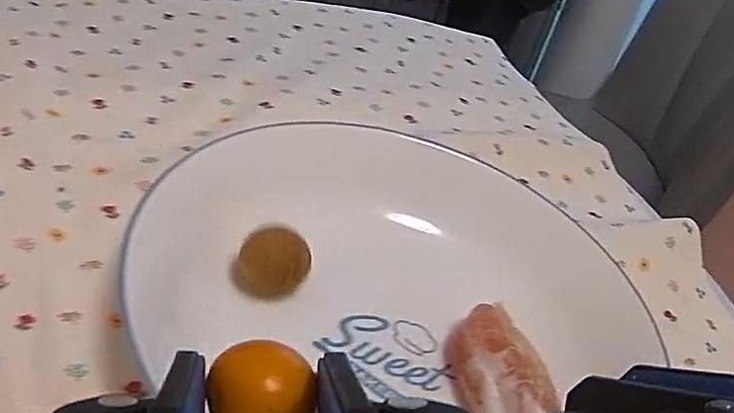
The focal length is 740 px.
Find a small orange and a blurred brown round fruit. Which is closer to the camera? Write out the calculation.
Small orange: at (264, 386), depth: about 13.8 cm
Blurred brown round fruit: at (274, 263), depth: about 27.2 cm
Compare the depths: 13.8 < 27.2
Closer: small orange
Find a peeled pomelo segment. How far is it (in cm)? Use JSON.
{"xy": [501, 371], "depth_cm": 24.7}
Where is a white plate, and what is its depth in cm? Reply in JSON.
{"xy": [471, 268], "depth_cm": 31.2}
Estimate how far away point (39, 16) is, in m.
0.429
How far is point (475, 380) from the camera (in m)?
0.251
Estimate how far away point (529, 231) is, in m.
0.314
